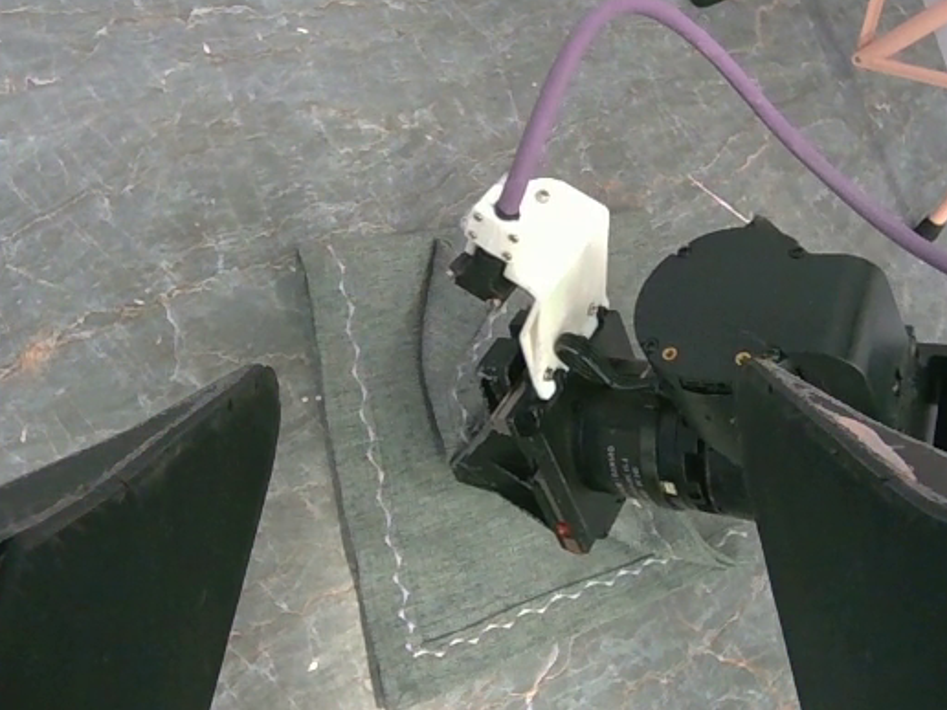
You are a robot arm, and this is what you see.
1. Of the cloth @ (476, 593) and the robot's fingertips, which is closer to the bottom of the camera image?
The cloth @ (476, 593).
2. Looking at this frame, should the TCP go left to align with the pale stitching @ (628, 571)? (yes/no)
No.
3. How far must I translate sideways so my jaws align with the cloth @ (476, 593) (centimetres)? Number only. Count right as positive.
-1.8
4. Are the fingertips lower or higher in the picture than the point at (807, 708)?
Higher.
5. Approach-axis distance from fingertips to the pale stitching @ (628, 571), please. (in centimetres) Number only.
8.7
